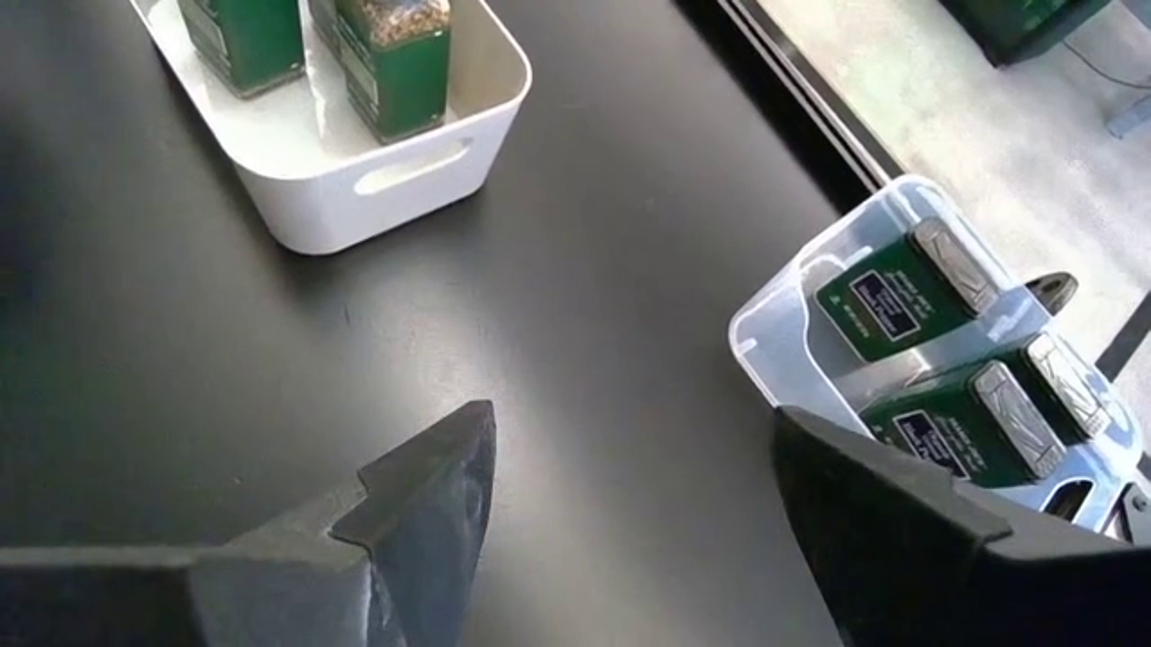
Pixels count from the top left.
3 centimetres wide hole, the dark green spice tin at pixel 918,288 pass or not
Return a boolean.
False

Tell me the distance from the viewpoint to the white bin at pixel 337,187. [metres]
It's 0.245 metres away.

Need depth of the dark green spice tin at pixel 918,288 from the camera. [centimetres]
31.9 centimetres from the camera.

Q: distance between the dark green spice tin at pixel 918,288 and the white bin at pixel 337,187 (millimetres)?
300 millimetres

